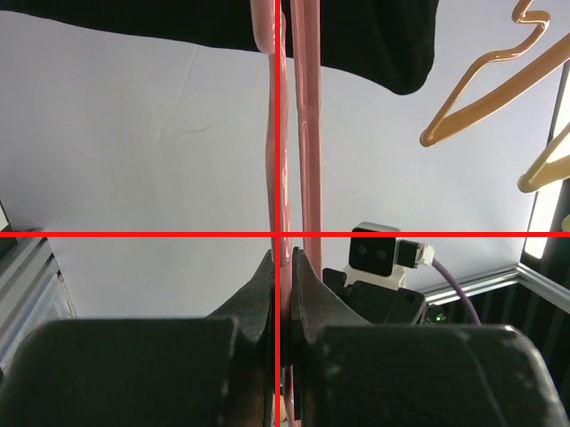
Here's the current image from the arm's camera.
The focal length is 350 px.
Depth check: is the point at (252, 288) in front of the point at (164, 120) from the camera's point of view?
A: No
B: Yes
B: Yes
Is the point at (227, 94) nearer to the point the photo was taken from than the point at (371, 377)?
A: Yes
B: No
B: No
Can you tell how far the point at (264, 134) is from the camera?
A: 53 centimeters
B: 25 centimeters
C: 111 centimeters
A: 53 centimeters
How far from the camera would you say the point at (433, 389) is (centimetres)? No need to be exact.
3 centimeters
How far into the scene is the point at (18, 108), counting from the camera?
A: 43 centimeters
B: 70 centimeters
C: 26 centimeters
A: 43 centimeters
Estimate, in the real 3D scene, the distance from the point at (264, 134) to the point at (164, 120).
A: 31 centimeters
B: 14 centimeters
B: 14 centimeters
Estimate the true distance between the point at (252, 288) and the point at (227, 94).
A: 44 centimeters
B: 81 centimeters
A: 44 centimeters
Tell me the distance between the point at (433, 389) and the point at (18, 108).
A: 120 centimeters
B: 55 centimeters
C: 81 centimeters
B: 55 centimeters
